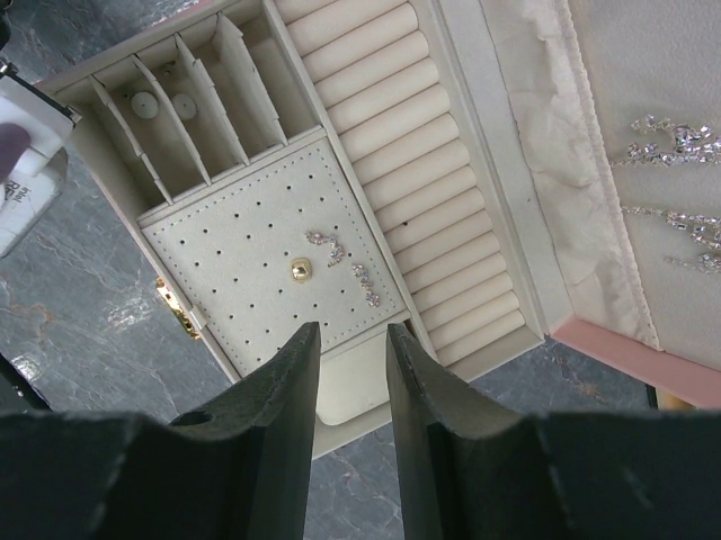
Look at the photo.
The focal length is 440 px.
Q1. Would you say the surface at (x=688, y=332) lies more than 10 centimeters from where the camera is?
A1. Yep

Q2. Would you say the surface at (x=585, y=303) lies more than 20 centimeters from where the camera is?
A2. Yep

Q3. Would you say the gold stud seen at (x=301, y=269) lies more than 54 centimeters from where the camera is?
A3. Nope

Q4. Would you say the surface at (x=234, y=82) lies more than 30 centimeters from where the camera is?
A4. Nope

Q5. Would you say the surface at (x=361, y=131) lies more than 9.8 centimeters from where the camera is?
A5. Yep

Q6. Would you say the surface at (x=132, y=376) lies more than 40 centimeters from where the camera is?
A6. Nope

